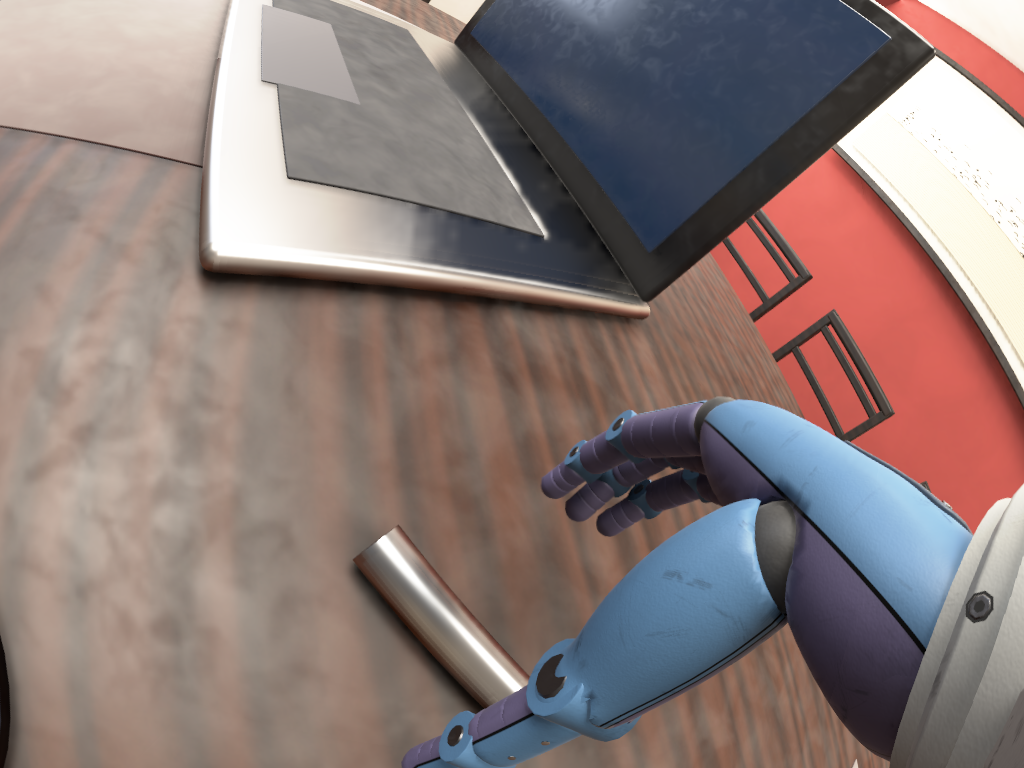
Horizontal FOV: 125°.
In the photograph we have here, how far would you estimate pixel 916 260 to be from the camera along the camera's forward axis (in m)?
1.783

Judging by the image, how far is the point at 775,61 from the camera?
1.256 ft

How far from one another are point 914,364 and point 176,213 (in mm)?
2736

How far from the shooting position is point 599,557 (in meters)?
0.307

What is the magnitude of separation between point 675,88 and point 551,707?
0.617 m

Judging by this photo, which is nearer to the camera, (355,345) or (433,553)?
(433,553)

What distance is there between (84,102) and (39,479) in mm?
308

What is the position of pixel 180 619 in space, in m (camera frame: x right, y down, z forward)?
(-0.134, 0.095, 0.140)

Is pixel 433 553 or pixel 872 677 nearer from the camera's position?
pixel 872 677

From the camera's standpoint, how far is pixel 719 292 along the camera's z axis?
0.978 m

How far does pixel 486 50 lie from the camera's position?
28.16 inches

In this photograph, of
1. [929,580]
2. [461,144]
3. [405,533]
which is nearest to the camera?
[929,580]

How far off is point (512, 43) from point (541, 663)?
87.0 centimetres

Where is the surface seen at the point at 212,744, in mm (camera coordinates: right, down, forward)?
(-117, 141, 118)

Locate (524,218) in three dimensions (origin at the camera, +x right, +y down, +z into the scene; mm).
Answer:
(13, -170, 464)

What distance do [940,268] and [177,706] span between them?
2.784 m

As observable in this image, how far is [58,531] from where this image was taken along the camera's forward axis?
0.121 m

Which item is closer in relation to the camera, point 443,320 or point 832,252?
point 443,320

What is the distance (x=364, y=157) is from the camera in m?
0.348

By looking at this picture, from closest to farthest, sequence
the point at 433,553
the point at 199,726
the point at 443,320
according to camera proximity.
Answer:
the point at 199,726 < the point at 433,553 < the point at 443,320

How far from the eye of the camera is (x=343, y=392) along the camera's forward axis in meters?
0.254

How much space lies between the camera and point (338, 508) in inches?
8.49

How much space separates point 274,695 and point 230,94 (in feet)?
1.374
